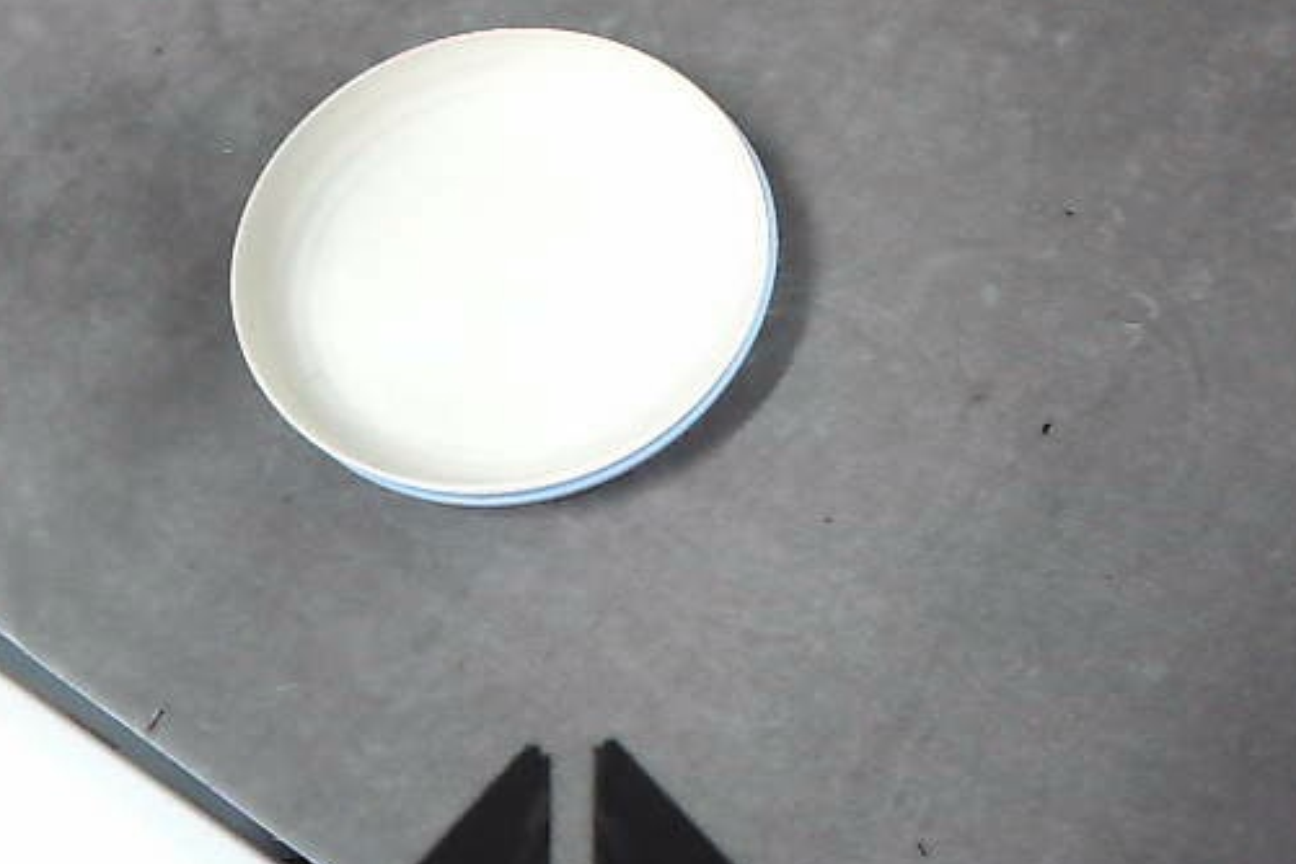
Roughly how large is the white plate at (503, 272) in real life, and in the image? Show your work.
Real span ≈ 19.9 cm
Edges: (321, 446), (687, 80)
Span in the image = √((687 − 321)² + (446 − 80)²) = 518 px
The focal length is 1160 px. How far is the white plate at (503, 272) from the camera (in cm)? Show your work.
Depth = focal length × real span ÷ span in the image = 1160 × 19.9 ÷ 518 = 44.6 cm
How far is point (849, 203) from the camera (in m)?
0.447
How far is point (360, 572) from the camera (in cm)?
43.1
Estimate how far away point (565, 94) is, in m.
0.477
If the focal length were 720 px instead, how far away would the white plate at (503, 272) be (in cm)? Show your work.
Depth = focal length × real span ÷ span in the image = 720 × 19.9 ÷ 518 = 27.7 cm
